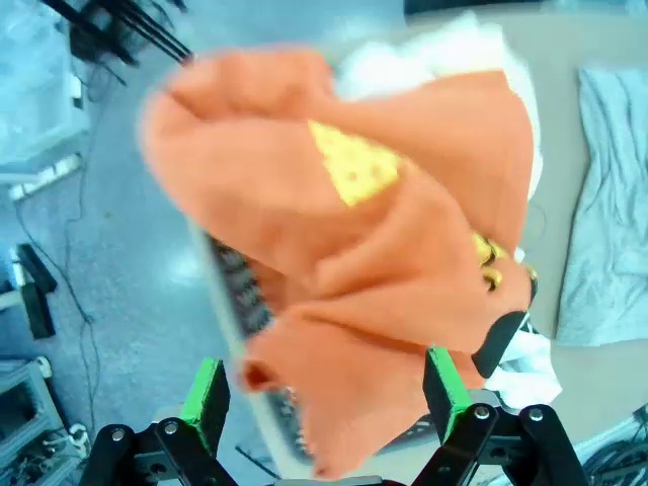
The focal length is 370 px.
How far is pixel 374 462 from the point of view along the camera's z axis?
0.420 m

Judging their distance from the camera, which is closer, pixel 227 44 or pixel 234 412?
pixel 227 44

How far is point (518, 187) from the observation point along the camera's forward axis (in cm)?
20.8

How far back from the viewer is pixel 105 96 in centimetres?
125.1

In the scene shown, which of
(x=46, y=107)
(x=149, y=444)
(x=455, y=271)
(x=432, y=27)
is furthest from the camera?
(x=46, y=107)

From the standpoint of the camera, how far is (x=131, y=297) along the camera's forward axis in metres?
1.347

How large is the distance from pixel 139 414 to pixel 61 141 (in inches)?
50.24

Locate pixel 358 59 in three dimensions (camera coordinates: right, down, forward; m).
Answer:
(0.025, -0.126, 0.227)

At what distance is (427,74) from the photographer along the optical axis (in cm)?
22.3

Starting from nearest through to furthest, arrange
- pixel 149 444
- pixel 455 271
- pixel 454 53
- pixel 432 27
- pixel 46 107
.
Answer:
pixel 149 444 < pixel 455 271 < pixel 454 53 < pixel 432 27 < pixel 46 107

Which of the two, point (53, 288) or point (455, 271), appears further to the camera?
point (53, 288)

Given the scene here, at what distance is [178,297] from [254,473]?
34.30 inches

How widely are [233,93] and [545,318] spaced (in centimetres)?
41.1

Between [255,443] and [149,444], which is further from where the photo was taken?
[255,443]

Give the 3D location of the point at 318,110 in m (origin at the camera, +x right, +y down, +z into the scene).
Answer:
(-0.002, -0.083, 0.217)

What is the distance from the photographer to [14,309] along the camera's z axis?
141.8 cm

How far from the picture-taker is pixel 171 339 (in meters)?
1.356

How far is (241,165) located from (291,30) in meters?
1.216

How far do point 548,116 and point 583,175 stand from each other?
83mm

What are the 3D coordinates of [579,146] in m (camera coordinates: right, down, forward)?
(0.307, -0.116, 0.349)

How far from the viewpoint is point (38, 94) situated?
1240 millimetres

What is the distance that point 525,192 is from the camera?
8.22 inches

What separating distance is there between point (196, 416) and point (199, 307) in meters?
1.321
